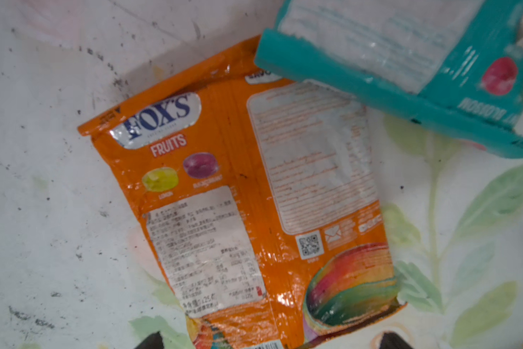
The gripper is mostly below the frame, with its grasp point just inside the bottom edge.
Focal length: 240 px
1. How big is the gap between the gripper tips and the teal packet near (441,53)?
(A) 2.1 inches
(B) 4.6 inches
B
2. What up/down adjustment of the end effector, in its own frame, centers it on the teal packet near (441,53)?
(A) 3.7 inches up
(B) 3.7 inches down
A
